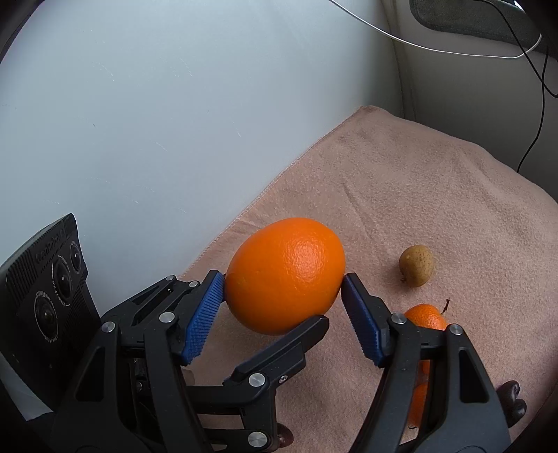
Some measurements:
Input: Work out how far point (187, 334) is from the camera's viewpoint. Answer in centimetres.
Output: 6.8
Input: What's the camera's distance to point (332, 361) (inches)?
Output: 5.0
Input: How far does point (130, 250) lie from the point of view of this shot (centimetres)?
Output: 16.7
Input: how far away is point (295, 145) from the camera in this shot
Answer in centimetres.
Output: 23.4
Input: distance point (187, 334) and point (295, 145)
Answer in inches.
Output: 8.5
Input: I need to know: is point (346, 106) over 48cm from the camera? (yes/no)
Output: no
